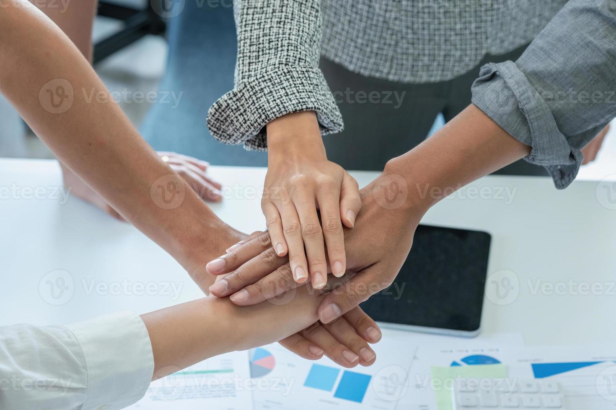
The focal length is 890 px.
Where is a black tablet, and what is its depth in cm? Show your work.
Pixel: (437, 284)
Edges: (385, 326), (489, 234)
Span in the image = sqrt((489 - 385)^2 + (326 - 234)^2) = 139 px
Physical span ≈ 17.0 cm
Distance = focal length * physical span / span in the image = 890 * 17.0 / 139 = 108.8 cm
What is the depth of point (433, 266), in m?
1.115
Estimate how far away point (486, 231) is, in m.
1.173
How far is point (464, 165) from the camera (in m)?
1.077
